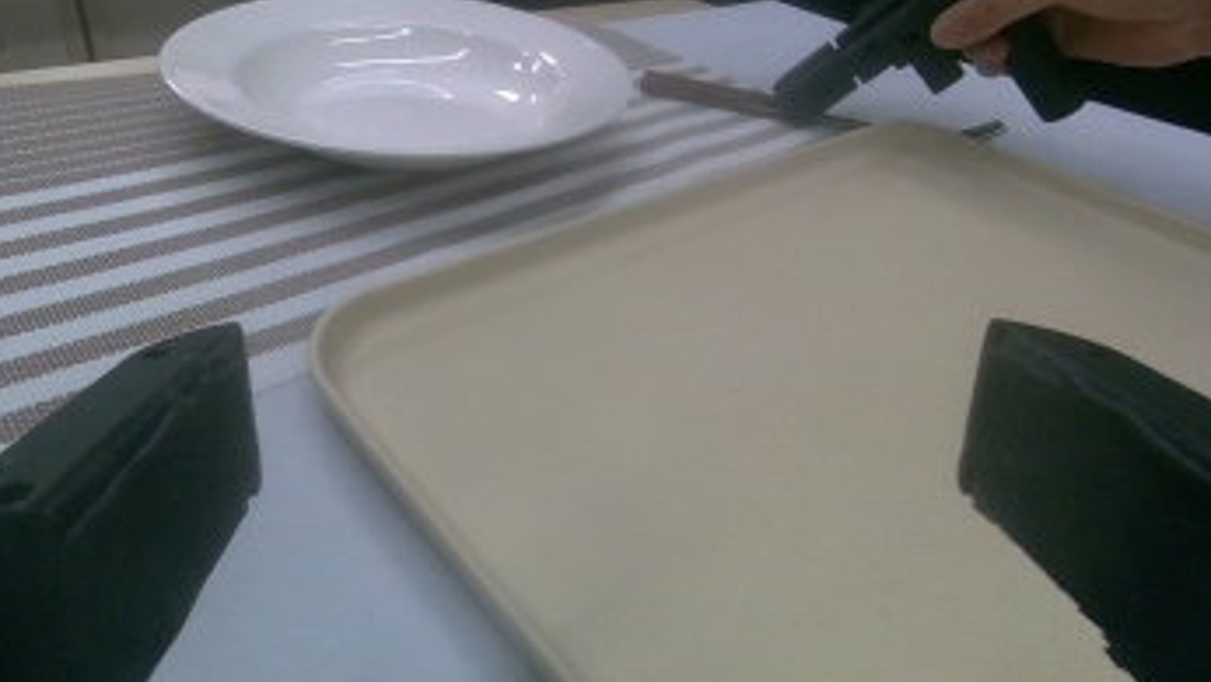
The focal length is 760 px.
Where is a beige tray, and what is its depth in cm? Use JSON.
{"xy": [649, 400], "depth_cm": 22.8}
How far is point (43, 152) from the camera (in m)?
0.320
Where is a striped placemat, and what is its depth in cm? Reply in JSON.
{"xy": [57, 225], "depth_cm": 27.7}
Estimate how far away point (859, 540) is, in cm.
19.3
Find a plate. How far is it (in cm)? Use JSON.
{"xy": [418, 82], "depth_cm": 41.1}
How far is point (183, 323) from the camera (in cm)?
24.1
